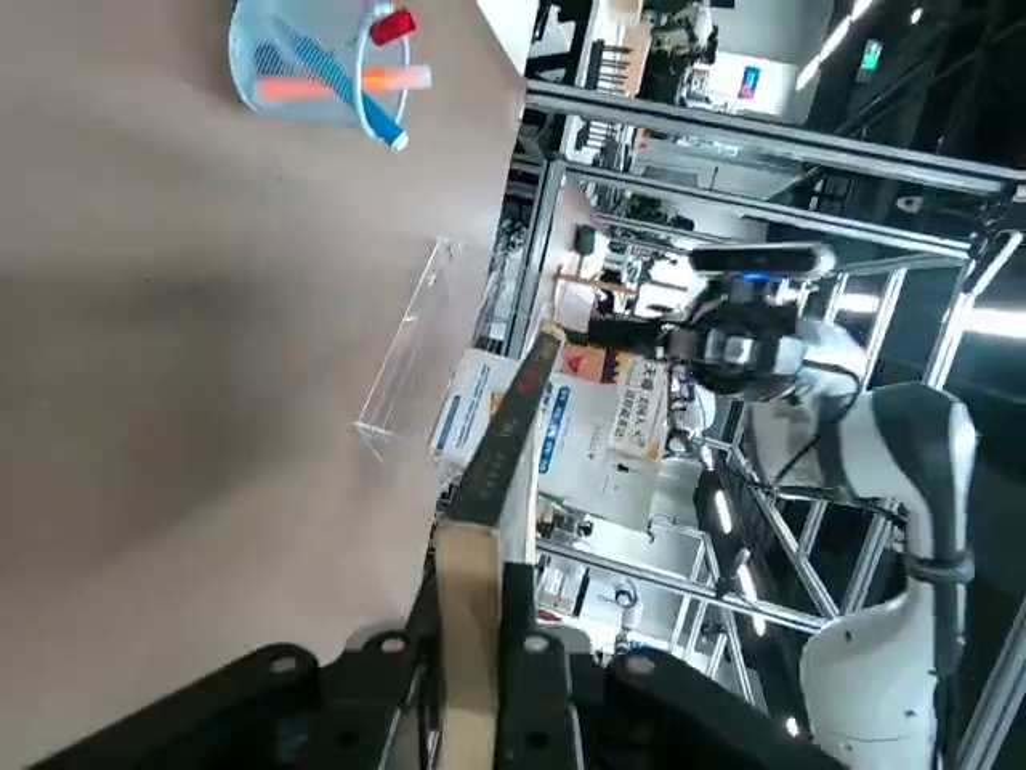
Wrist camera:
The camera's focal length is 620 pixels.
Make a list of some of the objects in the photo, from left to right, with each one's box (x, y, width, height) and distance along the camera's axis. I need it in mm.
1. clear plastic cup: [229, 0, 181, 149]; 440 mm
2. orange marker: [256, 64, 175, 39]; 452 mm
3. blue pen: [274, 18, 135, 133]; 433 mm
4. clear acrylic tray: [354, 239, 109, 223]; 925 mm
5. white cardboard box: [431, 350, 228, 179]; 876 mm

